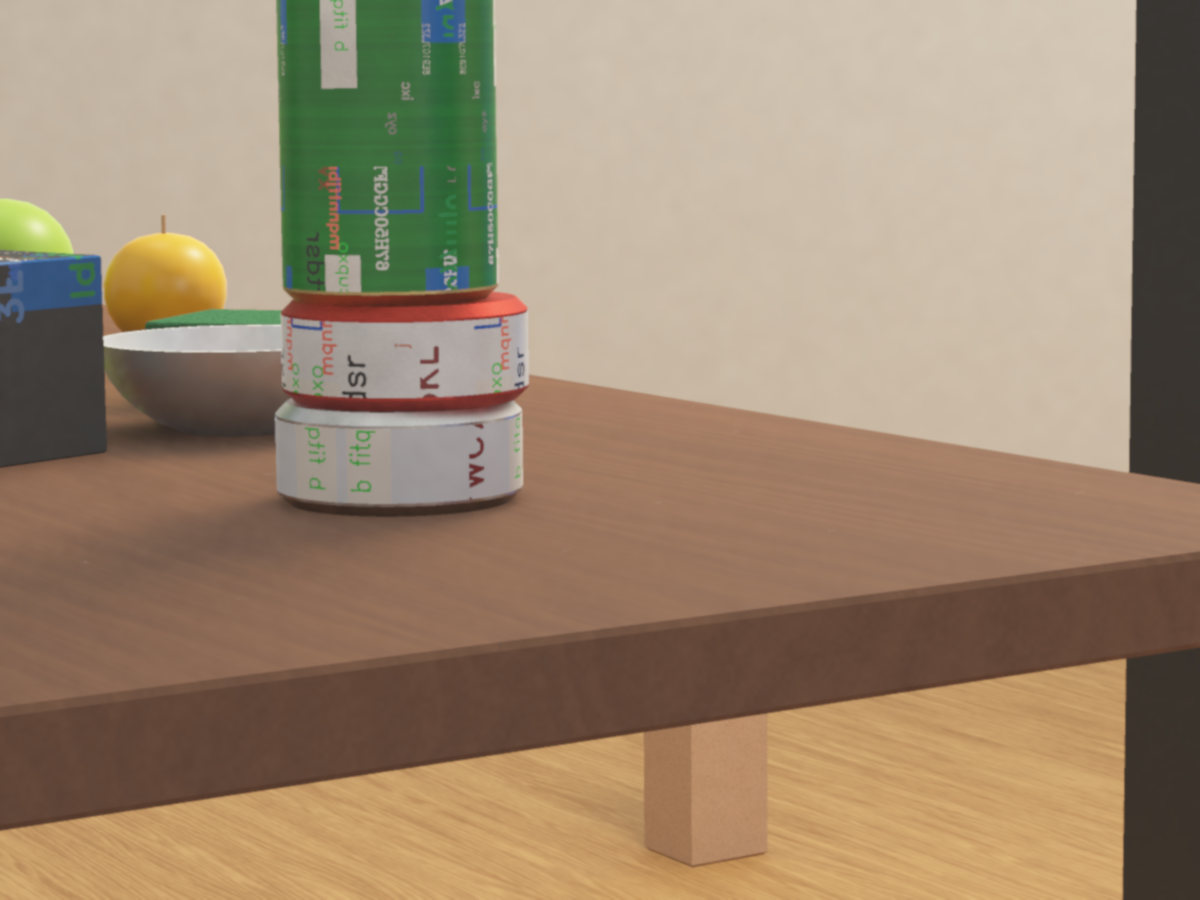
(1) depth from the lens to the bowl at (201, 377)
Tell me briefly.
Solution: Depth: 1.17 m.
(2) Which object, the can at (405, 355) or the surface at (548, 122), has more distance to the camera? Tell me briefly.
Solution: It would be the surface at (548, 122).
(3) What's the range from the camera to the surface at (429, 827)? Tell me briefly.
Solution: 3.45 m.
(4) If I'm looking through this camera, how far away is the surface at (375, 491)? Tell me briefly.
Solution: Its depth is about 0.98 m.
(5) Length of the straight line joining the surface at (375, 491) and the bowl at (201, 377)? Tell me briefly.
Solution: About 0.21 m.
